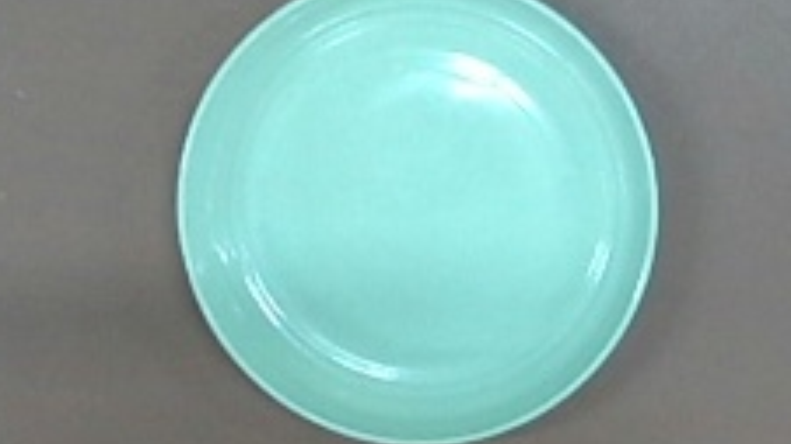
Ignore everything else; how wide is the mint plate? 20.0 cm
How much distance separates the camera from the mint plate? 58.1 cm
